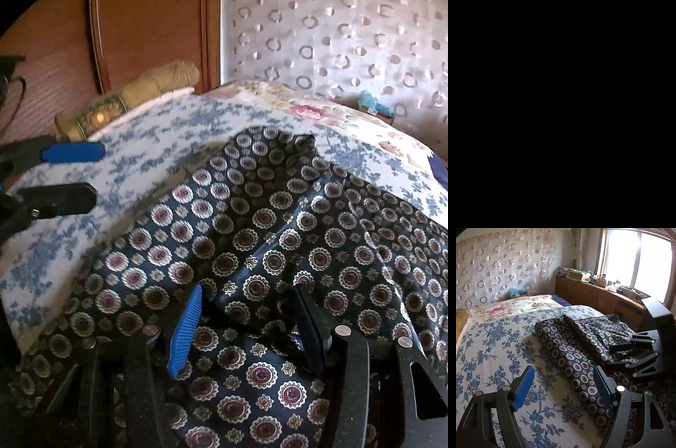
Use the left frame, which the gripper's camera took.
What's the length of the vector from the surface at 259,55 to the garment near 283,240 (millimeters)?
They're about 2177mm apart.

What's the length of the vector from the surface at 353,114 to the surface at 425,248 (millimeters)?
They're about 1230mm apart.

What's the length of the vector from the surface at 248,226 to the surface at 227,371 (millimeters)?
They're about 107mm apart.

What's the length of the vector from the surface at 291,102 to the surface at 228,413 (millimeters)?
They're about 1326mm apart.

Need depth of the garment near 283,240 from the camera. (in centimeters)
I'd estimate 15.6cm.

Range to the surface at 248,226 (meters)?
The camera is 0.170m from the surface at 248,226.

